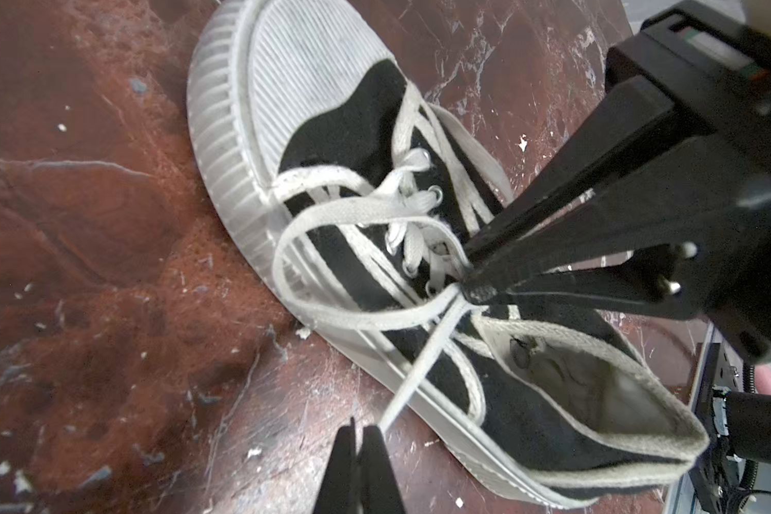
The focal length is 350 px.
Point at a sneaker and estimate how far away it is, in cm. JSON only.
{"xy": [350, 178], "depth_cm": 12.0}
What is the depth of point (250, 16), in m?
0.11
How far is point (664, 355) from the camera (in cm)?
35.0
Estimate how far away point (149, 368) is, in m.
0.11
